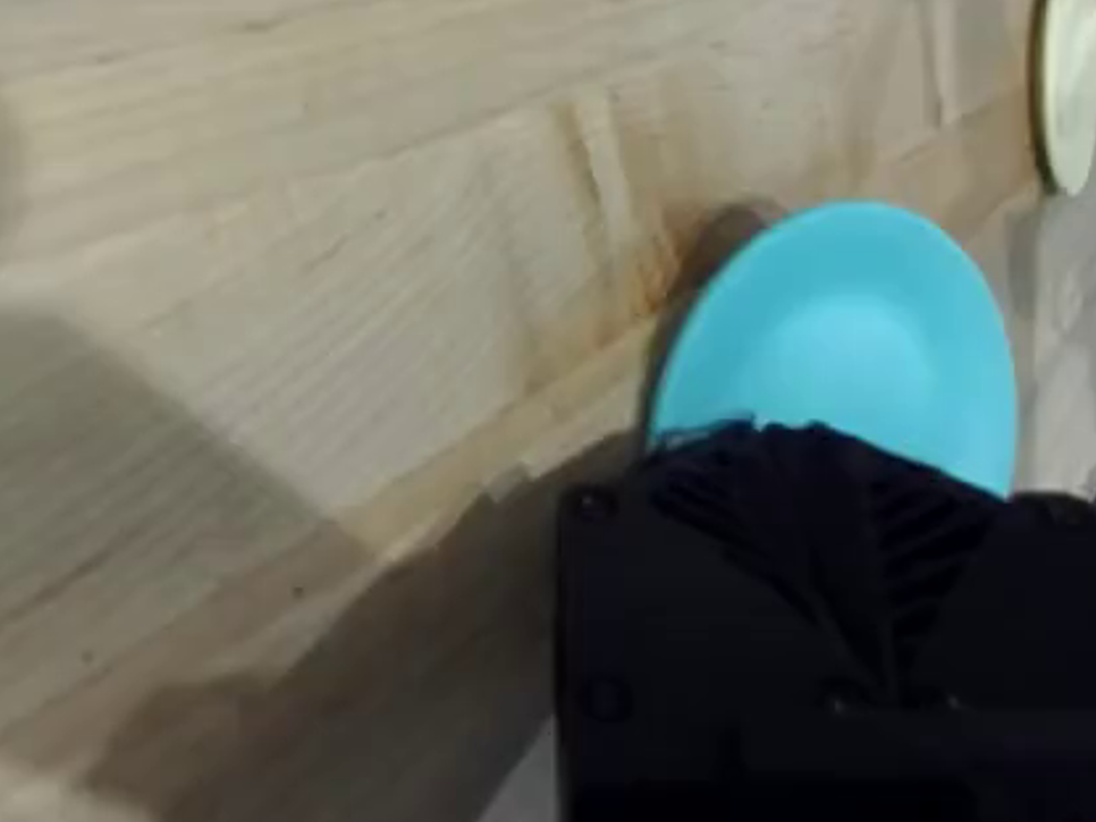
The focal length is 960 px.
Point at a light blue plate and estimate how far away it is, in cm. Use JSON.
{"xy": [841, 330], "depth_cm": 18.6}
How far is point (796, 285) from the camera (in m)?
0.177
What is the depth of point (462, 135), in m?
0.149
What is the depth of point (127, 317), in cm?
10.9
